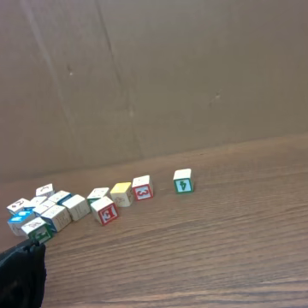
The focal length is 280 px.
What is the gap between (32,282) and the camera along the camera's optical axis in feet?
0.292

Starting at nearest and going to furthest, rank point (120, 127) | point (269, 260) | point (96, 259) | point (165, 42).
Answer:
point (269, 260) → point (96, 259) → point (165, 42) → point (120, 127)

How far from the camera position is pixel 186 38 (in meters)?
0.535

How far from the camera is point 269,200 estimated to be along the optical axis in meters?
0.396

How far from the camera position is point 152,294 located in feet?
1.022

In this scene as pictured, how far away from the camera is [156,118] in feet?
2.024

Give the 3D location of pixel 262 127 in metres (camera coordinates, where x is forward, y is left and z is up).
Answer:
(0.588, -0.239, 0.060)

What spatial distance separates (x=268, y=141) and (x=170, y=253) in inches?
13.72

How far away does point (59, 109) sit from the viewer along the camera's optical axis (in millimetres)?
643

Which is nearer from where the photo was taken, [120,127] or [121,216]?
[121,216]

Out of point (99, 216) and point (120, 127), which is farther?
point (120, 127)

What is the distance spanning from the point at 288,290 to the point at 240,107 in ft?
1.300

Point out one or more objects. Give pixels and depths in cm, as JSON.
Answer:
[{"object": "brown cardboard wall", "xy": [219, 69], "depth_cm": 55.0}, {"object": "red-lettered cube", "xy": [105, 210], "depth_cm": 45.6}]

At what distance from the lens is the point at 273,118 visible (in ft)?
1.889

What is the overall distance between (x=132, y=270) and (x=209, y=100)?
374mm

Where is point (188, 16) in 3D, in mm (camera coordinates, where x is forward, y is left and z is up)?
(517, -66, 261)

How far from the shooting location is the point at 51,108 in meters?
0.646

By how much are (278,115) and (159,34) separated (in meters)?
0.299
